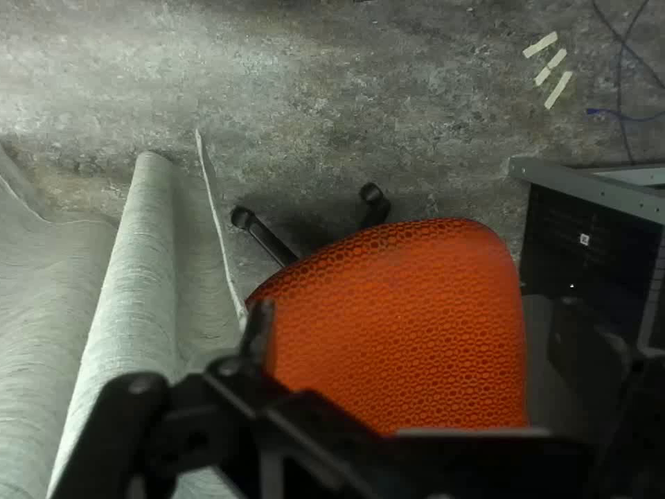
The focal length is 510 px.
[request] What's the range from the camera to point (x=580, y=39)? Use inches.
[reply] Estimated at 51.2 inches.
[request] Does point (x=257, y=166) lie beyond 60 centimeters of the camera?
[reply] yes
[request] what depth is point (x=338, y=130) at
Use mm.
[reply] Close to 1234 millimeters.
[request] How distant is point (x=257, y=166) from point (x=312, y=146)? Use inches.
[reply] 5.6 inches
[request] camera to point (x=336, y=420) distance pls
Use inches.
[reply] Maybe 3.6 inches.
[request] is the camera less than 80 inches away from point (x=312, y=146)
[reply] yes
